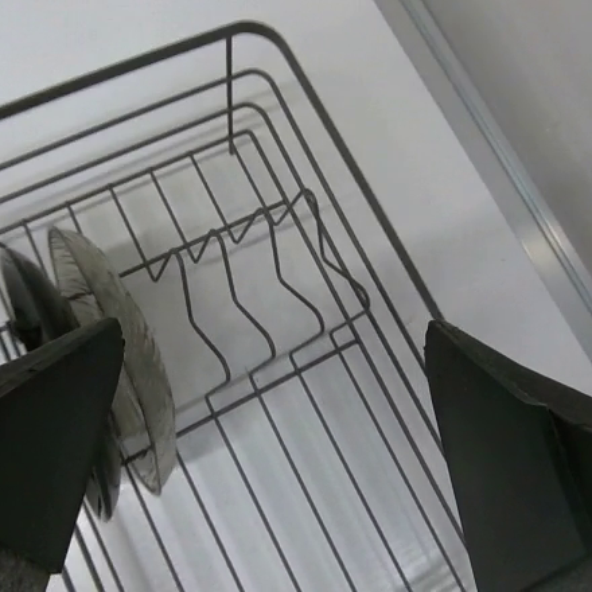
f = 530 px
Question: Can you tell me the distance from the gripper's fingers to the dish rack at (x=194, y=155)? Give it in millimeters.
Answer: It measures 276mm.

